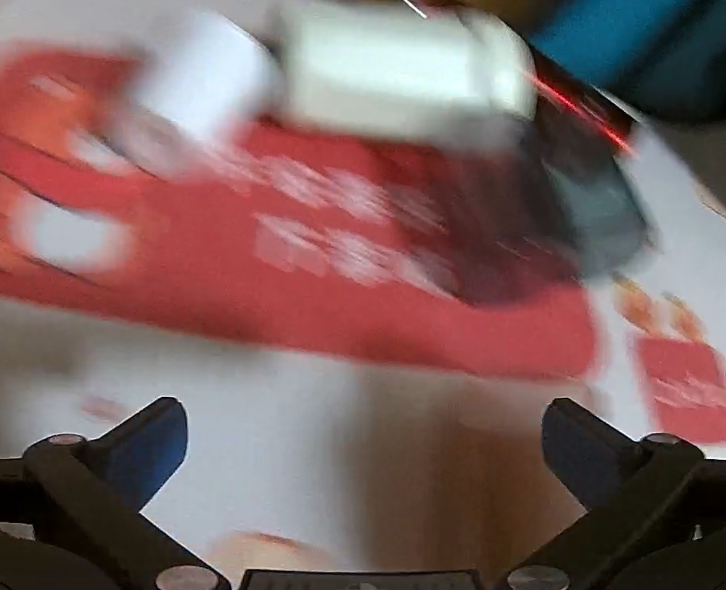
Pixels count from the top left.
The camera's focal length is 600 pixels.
Seen from the camera, of point [144, 537] and point [90, 169] the further one is point [90, 169].
Seen from the camera, of point [679, 180] and point [574, 157] the further one is point [679, 180].
Seen from the camera, of point [27, 512] and point [373, 543] the further one is point [373, 543].
The distance from the camera to point [61, 513] is 7.4 cm.
Measured in 3D, the distance from point [144, 537] to point [373, 543] is 16.0 cm.
